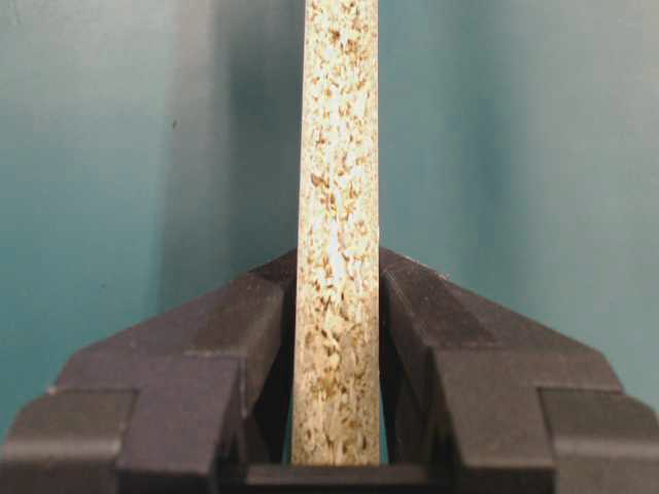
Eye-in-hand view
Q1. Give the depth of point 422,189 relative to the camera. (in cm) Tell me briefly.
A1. 18.5 cm.

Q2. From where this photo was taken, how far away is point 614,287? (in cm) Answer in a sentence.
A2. Point 614,287 sits about 17.9 cm away.

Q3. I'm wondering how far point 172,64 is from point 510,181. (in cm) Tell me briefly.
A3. About 10.4 cm apart.

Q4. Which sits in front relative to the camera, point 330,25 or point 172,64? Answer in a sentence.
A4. Point 330,25 is in front.

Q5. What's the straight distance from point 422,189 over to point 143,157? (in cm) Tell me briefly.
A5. About 8.0 cm.

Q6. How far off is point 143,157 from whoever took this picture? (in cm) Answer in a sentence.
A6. I'd estimate 18.8 cm.

